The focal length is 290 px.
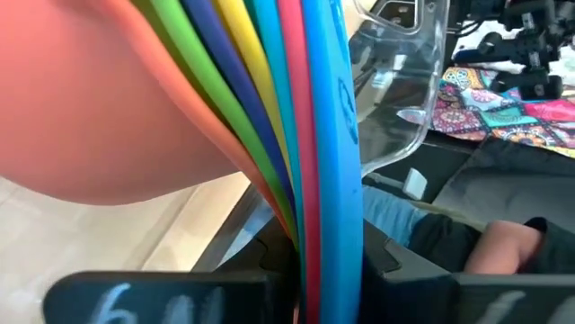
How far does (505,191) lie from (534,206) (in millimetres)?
159

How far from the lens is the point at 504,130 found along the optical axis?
2048 millimetres

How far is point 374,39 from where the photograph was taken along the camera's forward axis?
28.3 cm

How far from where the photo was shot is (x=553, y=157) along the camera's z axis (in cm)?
171.7

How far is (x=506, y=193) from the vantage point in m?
1.723

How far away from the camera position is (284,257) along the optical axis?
2.54 inches

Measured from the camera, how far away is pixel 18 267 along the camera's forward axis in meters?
0.116

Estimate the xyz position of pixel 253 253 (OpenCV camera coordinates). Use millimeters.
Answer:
(-8, 20, 66)

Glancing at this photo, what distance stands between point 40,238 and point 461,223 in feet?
2.717

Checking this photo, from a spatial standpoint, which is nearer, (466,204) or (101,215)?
(101,215)

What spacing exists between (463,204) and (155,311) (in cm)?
206.3

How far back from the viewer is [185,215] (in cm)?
17.7

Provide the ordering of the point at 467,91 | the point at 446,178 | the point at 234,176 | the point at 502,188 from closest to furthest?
the point at 234,176 < the point at 502,188 < the point at 446,178 < the point at 467,91

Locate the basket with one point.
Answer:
[409, 99]

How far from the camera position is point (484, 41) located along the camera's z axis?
0.545m

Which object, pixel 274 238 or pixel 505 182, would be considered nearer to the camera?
pixel 274 238

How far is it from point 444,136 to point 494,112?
0.432 m

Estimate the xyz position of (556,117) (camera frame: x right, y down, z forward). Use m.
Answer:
(1.854, -0.323, 1.995)
